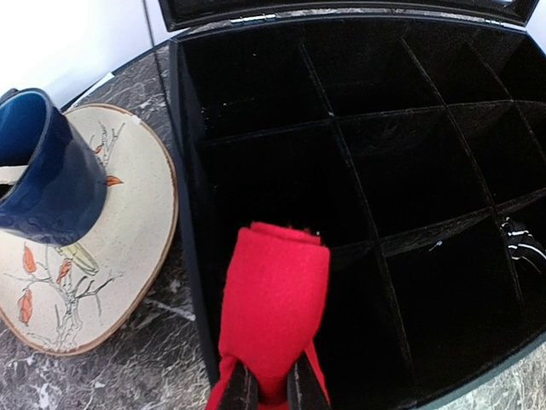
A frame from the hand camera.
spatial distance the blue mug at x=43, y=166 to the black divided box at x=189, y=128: 84 millimetres
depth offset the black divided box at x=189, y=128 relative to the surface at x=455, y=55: -58 millimetres
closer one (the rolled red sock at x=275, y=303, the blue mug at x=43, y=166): the rolled red sock
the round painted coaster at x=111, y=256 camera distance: 185 millimetres
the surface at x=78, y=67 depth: 249 millimetres
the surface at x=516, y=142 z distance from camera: 177 millimetres
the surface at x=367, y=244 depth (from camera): 138 millimetres
